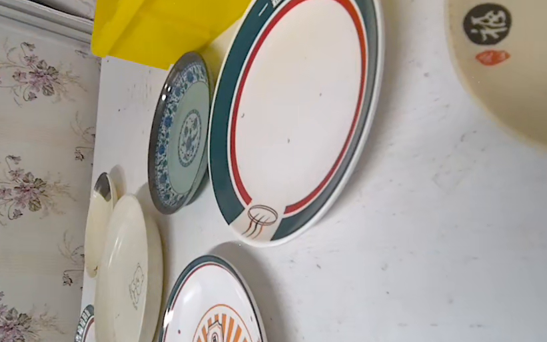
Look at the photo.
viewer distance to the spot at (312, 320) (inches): 10
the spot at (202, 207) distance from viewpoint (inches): 16
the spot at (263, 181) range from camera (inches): 13
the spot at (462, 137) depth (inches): 8
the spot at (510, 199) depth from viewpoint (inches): 7
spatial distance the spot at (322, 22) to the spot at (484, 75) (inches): 5
